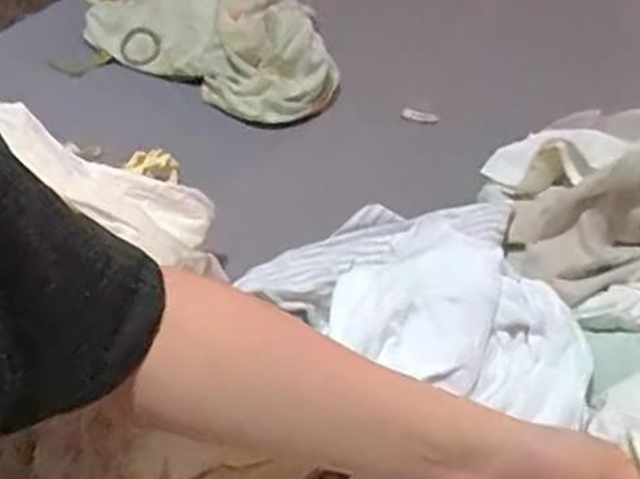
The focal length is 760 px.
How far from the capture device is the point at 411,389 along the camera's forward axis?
43.5cm

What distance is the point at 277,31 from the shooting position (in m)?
1.016

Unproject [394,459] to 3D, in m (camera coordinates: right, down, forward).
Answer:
(0.043, 0.128, 0.435)

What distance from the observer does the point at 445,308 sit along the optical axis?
0.498 metres

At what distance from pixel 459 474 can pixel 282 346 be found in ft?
0.411

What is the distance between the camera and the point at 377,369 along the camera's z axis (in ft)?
1.430

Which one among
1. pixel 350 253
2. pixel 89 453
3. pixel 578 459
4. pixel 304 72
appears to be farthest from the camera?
pixel 304 72

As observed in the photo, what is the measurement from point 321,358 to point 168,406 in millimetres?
93

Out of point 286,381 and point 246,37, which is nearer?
point 286,381

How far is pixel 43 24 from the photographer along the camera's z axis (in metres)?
1.045

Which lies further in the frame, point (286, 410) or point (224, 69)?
point (224, 69)

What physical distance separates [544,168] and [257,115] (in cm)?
44.9

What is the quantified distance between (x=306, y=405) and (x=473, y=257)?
176 mm

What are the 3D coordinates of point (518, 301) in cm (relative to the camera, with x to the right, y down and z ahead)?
(13.4, 4.2, 50.8)

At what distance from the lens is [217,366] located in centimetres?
43.1

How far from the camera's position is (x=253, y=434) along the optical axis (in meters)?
0.439

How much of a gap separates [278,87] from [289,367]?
1.964 ft

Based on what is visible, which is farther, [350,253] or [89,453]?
[350,253]

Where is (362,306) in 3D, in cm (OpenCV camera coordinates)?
(2.9, 4.6, 51.7)

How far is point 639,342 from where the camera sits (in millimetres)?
533

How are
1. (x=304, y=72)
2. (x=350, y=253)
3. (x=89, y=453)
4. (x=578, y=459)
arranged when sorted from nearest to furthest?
(x=578, y=459)
(x=89, y=453)
(x=350, y=253)
(x=304, y=72)

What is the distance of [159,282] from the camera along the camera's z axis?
0.413 m

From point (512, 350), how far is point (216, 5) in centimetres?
74.3
